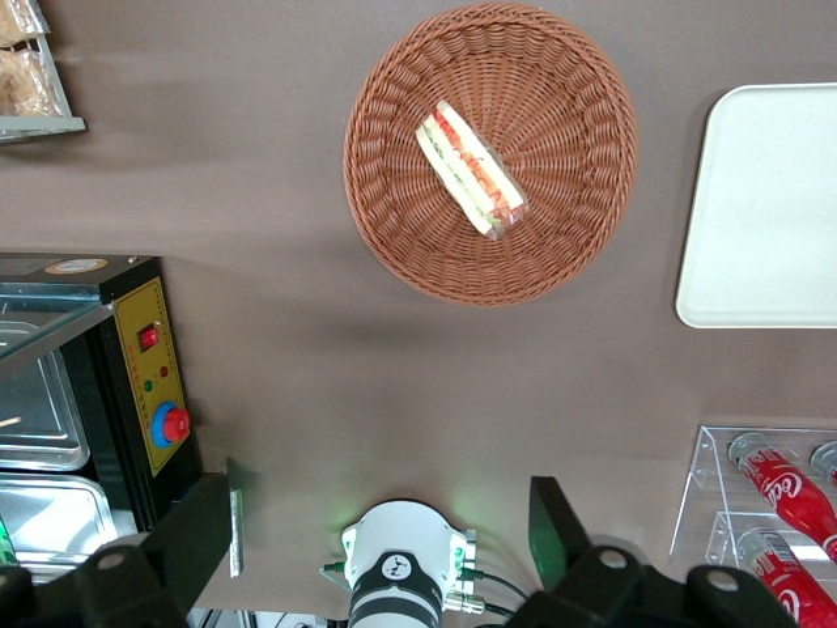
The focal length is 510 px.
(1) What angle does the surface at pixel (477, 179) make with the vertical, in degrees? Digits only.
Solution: 49
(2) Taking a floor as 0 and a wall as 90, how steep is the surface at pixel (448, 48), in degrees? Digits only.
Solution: 63
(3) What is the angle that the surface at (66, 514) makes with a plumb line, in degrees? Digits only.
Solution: 88
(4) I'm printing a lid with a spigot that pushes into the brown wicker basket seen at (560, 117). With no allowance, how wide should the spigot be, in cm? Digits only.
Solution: 27.4
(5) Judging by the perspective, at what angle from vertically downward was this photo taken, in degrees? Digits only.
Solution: 22
